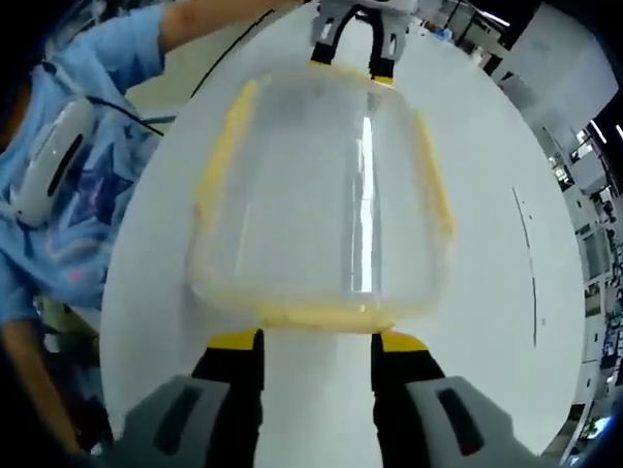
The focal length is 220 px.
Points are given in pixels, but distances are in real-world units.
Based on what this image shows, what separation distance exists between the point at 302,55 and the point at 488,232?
1.440 ft

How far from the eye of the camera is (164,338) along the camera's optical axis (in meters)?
0.133

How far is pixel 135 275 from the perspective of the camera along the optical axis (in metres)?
0.147

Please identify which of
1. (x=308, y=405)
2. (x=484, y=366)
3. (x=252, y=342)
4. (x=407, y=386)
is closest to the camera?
(x=407, y=386)

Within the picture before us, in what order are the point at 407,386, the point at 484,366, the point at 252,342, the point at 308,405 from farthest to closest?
the point at 484,366 → the point at 308,405 → the point at 252,342 → the point at 407,386

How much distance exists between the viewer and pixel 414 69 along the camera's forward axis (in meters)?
0.381

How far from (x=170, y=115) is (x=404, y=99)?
0.553 metres

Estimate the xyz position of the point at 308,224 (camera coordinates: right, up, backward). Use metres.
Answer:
(-0.003, 0.008, -0.187)

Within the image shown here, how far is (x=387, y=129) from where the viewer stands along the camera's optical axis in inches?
9.97

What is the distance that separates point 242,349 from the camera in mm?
82

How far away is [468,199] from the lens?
0.234 meters

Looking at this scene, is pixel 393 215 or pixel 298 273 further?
pixel 393 215

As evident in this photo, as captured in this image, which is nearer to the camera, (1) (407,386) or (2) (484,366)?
(1) (407,386)

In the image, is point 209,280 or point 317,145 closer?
point 209,280

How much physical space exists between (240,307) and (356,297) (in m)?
0.093

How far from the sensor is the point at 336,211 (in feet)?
0.642

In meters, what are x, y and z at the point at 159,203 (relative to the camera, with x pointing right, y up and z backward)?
(-0.149, 0.031, -0.174)

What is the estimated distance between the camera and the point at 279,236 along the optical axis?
0.180 metres

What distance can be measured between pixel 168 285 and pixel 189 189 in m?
0.092

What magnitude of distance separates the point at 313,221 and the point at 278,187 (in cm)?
4.6

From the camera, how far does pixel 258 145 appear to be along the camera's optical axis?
213 mm

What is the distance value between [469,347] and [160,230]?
331 mm

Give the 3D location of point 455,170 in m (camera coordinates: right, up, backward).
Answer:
(0.202, 0.090, -0.250)
